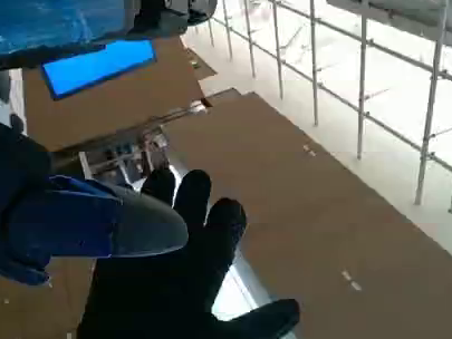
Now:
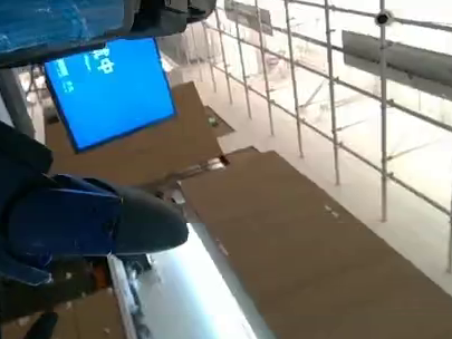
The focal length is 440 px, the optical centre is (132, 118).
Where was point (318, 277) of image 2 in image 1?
[295, 213]
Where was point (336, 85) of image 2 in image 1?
[317, 25]
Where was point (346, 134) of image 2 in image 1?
[326, 74]
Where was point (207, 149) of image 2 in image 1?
[188, 93]
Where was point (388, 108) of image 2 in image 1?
[368, 48]
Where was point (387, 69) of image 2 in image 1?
[369, 8]
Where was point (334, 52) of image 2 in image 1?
out of view
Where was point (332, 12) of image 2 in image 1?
out of view
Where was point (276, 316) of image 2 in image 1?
[254, 250]
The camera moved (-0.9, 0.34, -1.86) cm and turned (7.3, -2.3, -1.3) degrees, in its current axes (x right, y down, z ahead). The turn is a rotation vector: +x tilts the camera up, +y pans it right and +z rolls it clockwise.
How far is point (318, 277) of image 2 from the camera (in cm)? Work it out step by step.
Match in image 1: (295, 213)
Lens distortion: small
Without the rotation = (295, 213) rotated by (-7.3, 2.3, 1.3) degrees = (319, 280)
Parallax in y = 280 - 277 = 3 px, too small to triangulate
Depth by eye ≈ 218.7 cm
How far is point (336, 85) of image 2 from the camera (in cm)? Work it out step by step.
Match in image 1: (317, 25)
Lens distortion: small
Without the rotation = (317, 25) rotated by (-7.3, 2.3, 1.3) degrees = (336, 86)
Parallax in y = 86 - 85 = 1 px, too small to triangulate
Depth by eye ≈ 349.1 cm
